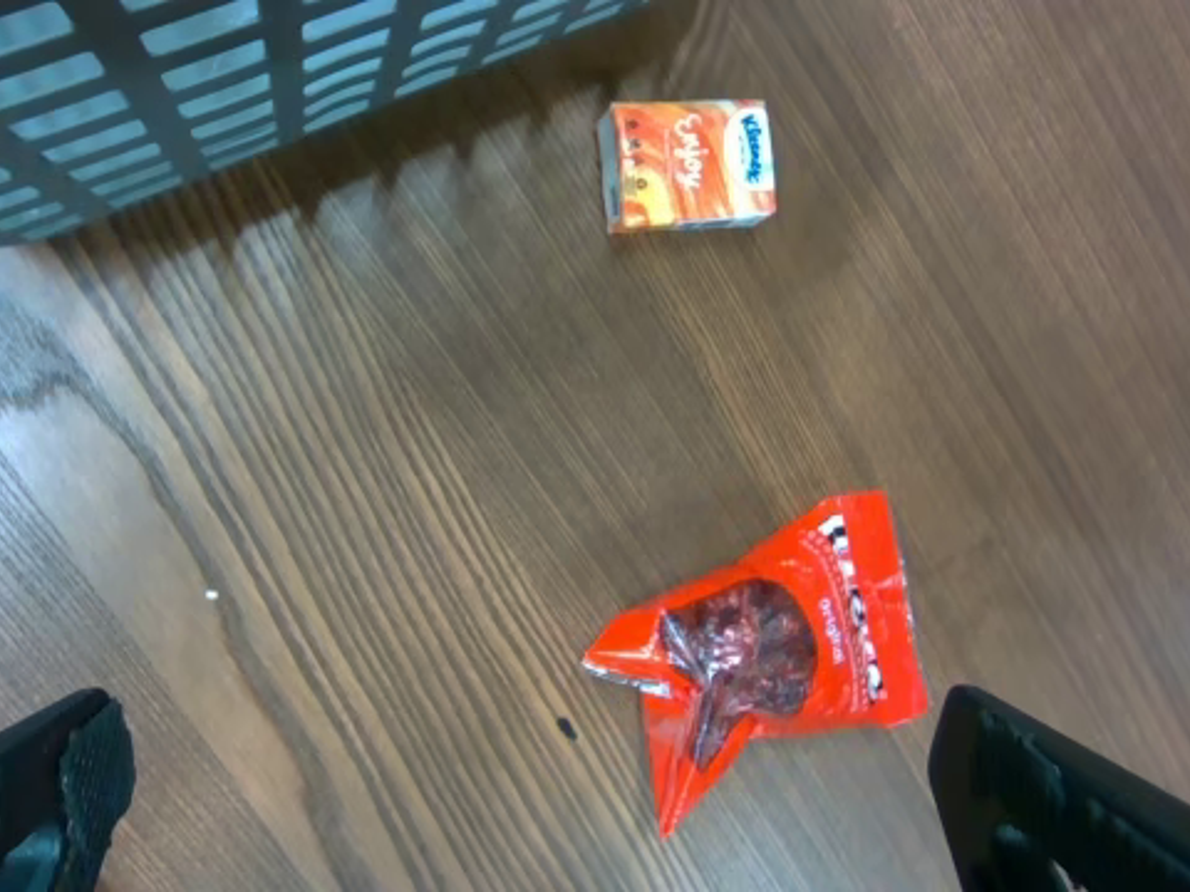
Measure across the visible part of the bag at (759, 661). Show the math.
Actual size ~ 13.7 cm
Edge pixels: (644, 716), (904, 593)
Apparent size = sqrt((904 - 644)**2 + (716 - 593)**2) = 288 px
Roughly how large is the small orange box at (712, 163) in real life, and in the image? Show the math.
Actual size ~ 7.7 cm
Edge pixels: (602, 168), (773, 161)
Apparent size = sqrt((773 - 602)**2 + (168 - 161)**2) = 171 px
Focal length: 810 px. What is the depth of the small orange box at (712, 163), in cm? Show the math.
Depth = focal length * actual size / apparent size = 810 * 7.7 / 171 = 36.5 cm
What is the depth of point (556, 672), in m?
0.366
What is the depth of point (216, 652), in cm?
33.4
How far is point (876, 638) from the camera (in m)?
0.370
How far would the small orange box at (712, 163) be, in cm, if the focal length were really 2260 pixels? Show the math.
Depth = focal length * actual size / apparent size = 2260 * 7.7 / 171 = 101.8 cm
